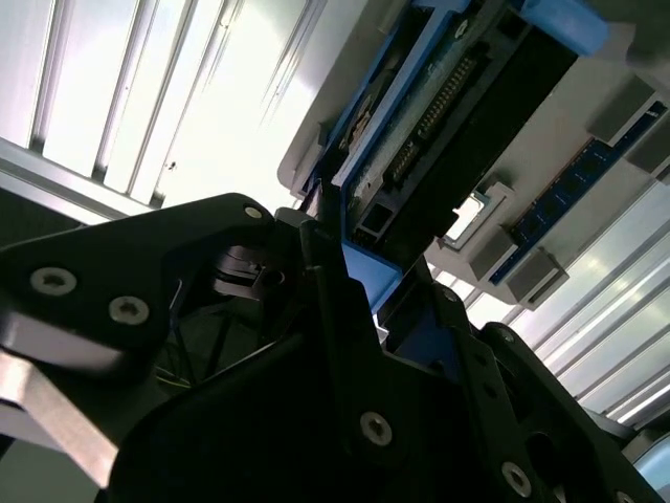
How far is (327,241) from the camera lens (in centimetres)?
11.7

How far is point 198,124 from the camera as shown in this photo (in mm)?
258

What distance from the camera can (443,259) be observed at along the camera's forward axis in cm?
29.4

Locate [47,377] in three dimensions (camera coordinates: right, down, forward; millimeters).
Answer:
(-44, 20, 63)

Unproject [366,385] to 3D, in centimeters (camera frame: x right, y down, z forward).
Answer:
(0.6, 2.4, 7.3)

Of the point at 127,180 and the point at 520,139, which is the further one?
the point at 127,180

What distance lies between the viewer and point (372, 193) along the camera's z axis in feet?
0.41

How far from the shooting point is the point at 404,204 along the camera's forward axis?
118mm

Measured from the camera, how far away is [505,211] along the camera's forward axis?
0.905ft

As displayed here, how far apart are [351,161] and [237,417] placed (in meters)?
0.12

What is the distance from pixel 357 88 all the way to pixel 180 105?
10.9 centimetres

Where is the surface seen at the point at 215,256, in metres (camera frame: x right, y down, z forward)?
(-0.030, 0.002, 0.106)

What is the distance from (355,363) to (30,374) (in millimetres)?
53

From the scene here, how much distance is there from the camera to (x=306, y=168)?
0.815 ft

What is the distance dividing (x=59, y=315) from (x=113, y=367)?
11mm

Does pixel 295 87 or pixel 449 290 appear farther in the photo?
pixel 295 87

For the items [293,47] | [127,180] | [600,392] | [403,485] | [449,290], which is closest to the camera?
[403,485]

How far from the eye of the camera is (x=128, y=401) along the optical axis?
6.6 centimetres

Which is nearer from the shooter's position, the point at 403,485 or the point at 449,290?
the point at 403,485

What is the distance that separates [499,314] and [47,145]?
34.8 cm

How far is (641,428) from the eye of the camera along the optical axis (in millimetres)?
400

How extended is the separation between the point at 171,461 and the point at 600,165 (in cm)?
26.4

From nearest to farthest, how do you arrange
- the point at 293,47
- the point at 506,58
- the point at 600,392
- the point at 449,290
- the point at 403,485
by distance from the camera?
the point at 403,485 < the point at 506,58 < the point at 449,290 < the point at 293,47 < the point at 600,392
